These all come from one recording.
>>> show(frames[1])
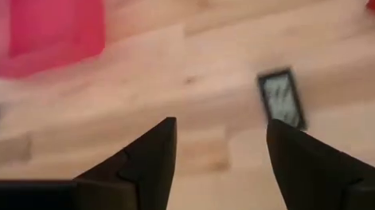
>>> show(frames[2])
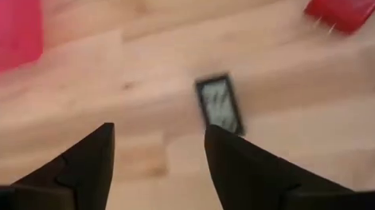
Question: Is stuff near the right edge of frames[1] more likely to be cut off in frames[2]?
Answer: No

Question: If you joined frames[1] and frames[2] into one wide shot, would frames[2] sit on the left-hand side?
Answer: No

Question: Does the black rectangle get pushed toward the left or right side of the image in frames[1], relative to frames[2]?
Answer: Right

